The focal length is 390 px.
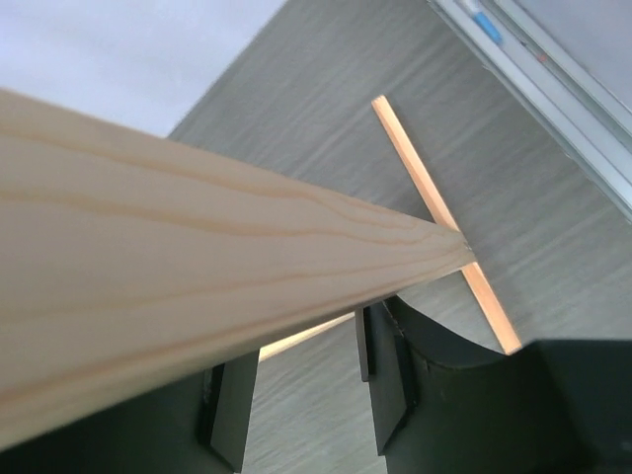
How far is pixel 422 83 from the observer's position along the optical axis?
31.2cm

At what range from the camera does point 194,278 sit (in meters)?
0.056

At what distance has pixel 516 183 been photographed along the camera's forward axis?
27.8 centimetres

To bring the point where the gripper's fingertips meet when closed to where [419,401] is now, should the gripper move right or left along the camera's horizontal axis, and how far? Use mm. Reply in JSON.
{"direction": "right", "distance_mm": 20}

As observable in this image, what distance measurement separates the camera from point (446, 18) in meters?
0.306

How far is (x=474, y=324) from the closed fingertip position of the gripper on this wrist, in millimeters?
190

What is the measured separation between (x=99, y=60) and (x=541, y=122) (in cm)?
36.0

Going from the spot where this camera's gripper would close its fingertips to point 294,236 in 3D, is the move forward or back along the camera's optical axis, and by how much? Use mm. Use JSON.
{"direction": "back", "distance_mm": 67}

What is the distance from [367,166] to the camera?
1.087 feet

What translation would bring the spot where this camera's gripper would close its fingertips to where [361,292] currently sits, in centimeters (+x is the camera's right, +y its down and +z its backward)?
(1.4, -0.4, 5.4)

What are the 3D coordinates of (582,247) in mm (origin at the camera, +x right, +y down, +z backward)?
(179, 7, -259)

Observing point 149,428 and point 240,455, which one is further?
point 240,455

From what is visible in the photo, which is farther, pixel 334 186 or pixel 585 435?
pixel 334 186

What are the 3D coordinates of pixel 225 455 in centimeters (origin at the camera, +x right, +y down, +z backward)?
(-2.2, 5.2, -9.0)

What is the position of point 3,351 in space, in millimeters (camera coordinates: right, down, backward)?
(-27, 10, -33)

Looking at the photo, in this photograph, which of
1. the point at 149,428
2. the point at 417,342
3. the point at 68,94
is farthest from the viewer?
the point at 68,94

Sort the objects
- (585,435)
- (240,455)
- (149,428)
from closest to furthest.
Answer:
(585,435)
(149,428)
(240,455)

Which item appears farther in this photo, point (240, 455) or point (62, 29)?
point (62, 29)

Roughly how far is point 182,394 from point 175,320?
0.019 metres

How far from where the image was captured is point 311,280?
79 mm

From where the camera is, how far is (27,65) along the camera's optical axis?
0.304 metres

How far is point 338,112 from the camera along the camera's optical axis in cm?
34.5

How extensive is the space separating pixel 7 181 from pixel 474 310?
0.971 feet

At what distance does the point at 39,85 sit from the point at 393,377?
0.380m

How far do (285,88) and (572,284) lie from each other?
29.1 cm

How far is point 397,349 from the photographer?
0.261 feet

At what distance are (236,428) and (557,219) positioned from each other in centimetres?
25.8
